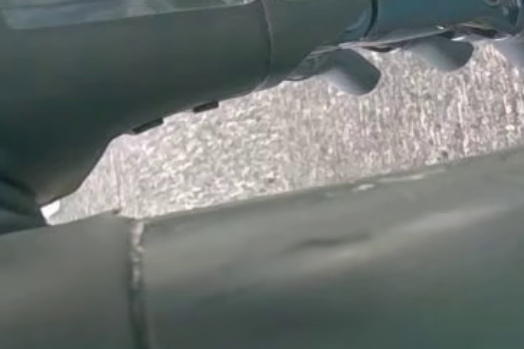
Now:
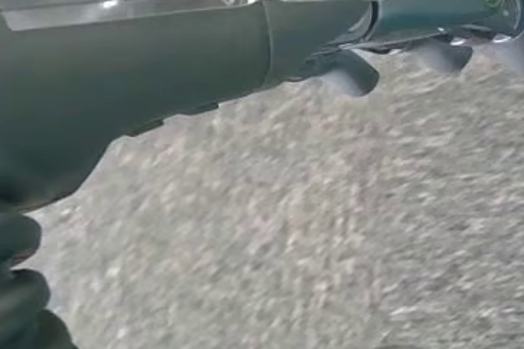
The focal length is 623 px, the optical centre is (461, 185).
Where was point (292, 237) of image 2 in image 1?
[467, 136]
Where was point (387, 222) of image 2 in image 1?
out of view
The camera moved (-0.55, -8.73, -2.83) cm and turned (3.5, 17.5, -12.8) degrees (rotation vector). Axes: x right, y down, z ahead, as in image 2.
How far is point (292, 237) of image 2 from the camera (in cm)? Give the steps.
In image 1: (467, 136)
Lens distortion: small
Without the rotation = (467, 136) rotated by (-3.5, -17.5, 12.8) degrees = (280, 154)
Disparity in y = 154 − 237 = -83 px
Pixels from centre = 154 − 185 = -31 px
Depth = (focal length × move down − pixels from centre × move ahead) / disparity = (623 × (-8.73) − (-31) × (-2.83)) / (-83) = (-5438.79 − 87.73) / (-83) = -5526.52 / (-83) = 66.6 cm
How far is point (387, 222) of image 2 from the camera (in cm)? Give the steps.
In image 1: out of view, so can't triangulate
Depth ≈ 64.8 cm
